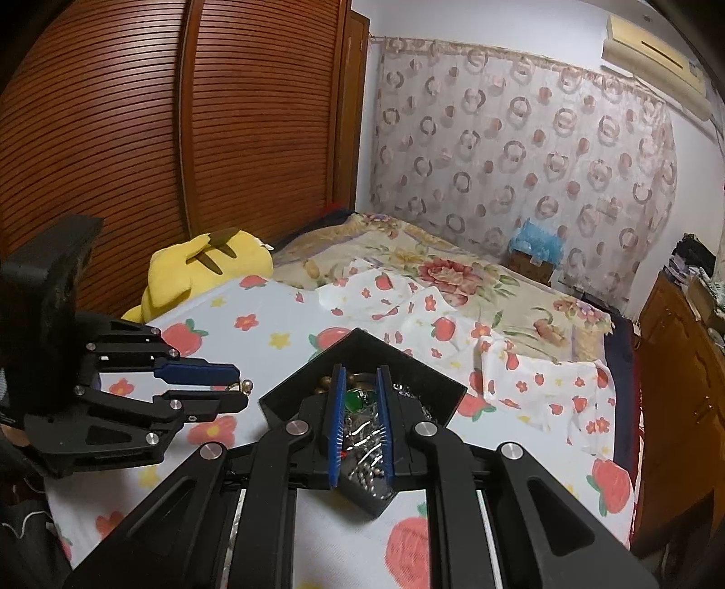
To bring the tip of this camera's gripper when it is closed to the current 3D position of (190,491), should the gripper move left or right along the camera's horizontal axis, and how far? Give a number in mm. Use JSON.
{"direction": "left", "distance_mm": 48}

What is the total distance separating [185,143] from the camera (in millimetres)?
624

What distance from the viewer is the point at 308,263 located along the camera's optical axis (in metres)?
0.97

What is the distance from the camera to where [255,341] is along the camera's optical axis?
1.112 feet

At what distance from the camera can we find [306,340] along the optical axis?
13.66 inches

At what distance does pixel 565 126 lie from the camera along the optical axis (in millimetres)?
1127

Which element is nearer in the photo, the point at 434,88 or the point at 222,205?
the point at 222,205

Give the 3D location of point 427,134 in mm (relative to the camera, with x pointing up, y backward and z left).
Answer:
(1248, -1722, -486)

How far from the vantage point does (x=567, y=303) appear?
970mm

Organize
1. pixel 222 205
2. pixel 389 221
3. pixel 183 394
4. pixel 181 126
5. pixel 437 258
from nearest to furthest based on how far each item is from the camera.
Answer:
1. pixel 183 394
2. pixel 181 126
3. pixel 222 205
4. pixel 437 258
5. pixel 389 221

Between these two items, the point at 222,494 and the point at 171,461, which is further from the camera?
the point at 171,461

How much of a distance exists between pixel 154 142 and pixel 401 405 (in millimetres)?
962

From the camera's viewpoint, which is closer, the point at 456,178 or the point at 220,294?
the point at 220,294

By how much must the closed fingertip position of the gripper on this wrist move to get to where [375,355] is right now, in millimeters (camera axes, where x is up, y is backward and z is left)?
(-14, -151, -13)

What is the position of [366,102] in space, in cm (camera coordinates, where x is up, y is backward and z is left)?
(163.5, -180.9, -4.4)

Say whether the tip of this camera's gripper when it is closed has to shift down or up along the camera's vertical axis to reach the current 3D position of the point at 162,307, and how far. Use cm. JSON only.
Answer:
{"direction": "up", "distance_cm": 3.3}

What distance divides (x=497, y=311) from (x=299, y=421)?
98.7cm

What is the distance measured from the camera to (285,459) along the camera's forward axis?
0.07 metres

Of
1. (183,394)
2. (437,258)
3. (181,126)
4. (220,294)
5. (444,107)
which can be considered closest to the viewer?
(183,394)

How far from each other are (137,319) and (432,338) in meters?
0.84

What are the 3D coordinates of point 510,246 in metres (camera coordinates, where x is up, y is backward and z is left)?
(0.411, -1.702, -1.032)

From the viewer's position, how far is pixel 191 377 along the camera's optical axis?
0.16 m

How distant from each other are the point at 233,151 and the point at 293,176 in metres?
0.32

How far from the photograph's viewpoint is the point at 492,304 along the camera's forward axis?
3.130 ft

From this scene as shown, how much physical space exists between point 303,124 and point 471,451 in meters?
1.23

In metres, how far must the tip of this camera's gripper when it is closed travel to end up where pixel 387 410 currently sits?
0.04

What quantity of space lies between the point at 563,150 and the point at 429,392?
190.4 centimetres
